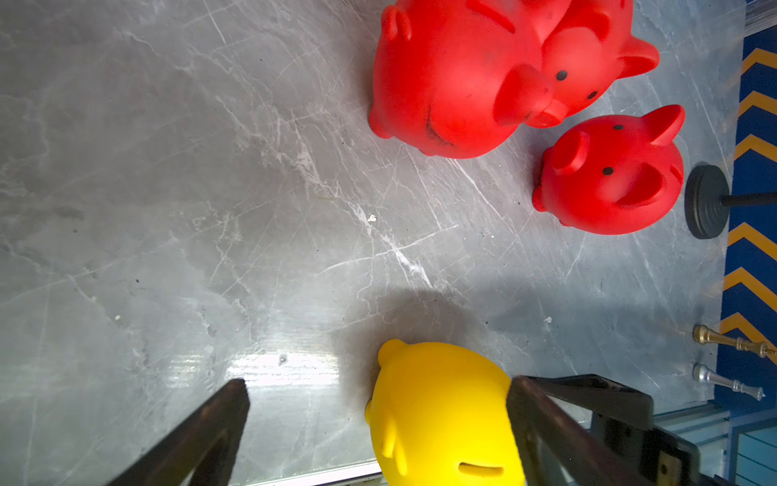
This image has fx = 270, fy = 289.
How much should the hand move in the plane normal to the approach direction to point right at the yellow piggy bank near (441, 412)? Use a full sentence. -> Aligning the claw with the yellow piggy bank near (441, 412) in the tool frame takes 0.04 metres right and 0.07 metres down.
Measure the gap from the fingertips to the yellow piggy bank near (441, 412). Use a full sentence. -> The distance from the fingertips to the yellow piggy bank near (441, 412) is 0.09 metres.
